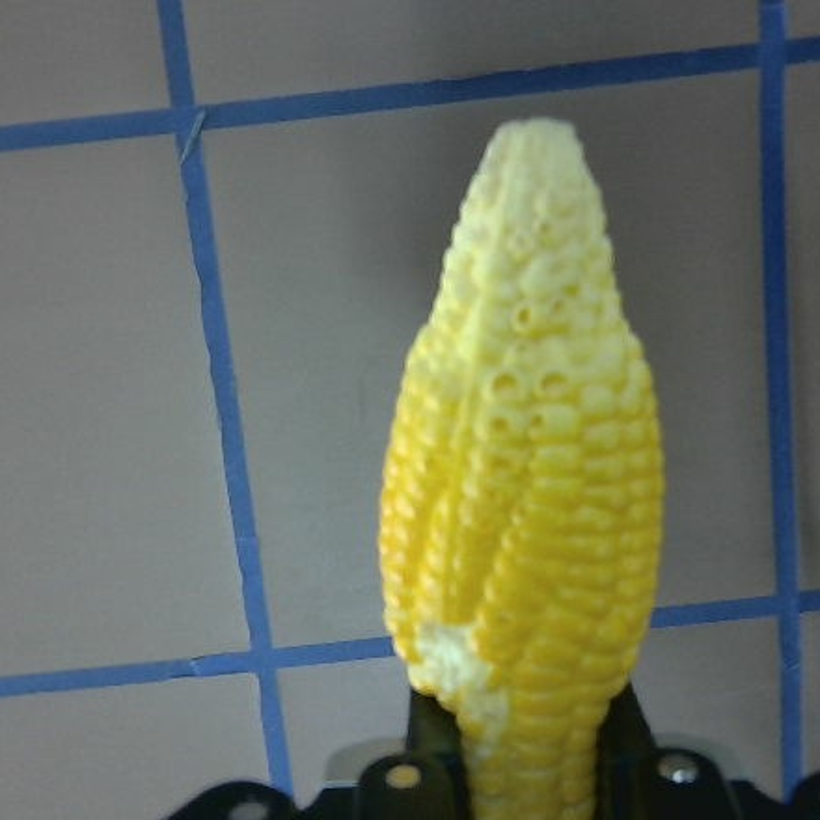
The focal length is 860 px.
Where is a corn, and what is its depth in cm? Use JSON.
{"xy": [522, 466], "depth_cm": 11.6}
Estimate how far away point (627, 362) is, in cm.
11.9
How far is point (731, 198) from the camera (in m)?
0.364
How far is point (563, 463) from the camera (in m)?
0.116
